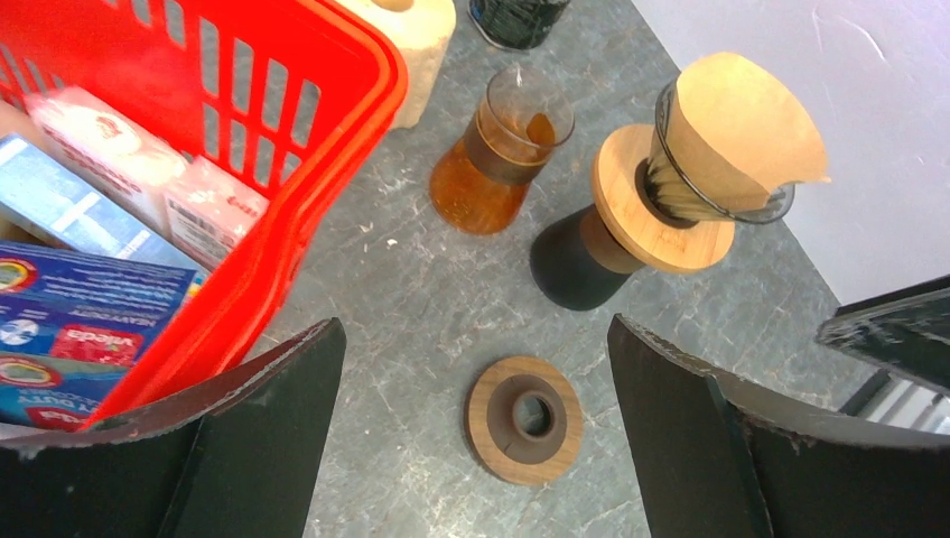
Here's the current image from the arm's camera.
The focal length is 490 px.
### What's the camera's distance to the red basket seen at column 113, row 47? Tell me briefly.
22.6 centimeters, roughly.

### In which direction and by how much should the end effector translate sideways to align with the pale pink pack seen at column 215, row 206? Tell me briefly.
Looks like 13.7 centimeters to the left.

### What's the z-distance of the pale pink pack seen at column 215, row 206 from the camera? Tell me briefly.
About 25.1 centimeters from the camera.

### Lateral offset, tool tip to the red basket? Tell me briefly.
For the red basket: 17.2 centimeters to the left.

